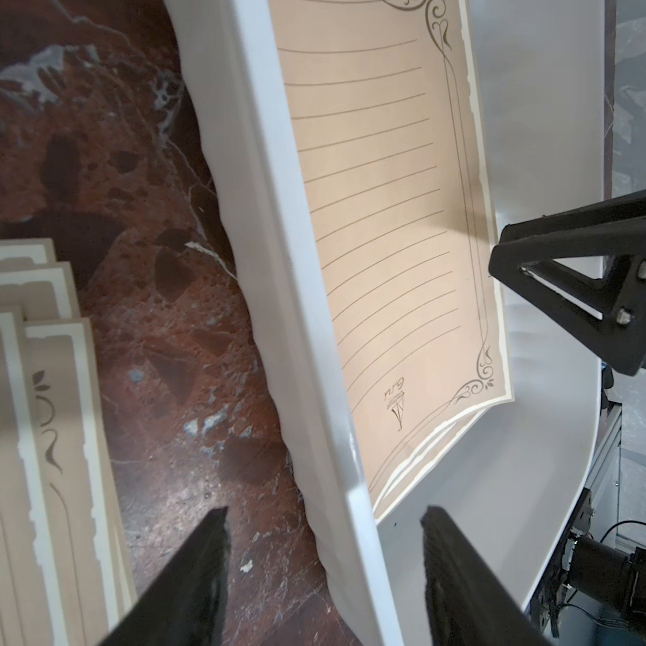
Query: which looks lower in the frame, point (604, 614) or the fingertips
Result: point (604, 614)
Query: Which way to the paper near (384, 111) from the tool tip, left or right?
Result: right
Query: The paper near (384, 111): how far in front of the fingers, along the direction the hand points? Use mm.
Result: 158 millimetres
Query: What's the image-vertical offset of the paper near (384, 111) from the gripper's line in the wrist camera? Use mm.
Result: up by 95 millimetres
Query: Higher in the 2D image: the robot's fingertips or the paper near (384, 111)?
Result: the paper near (384, 111)
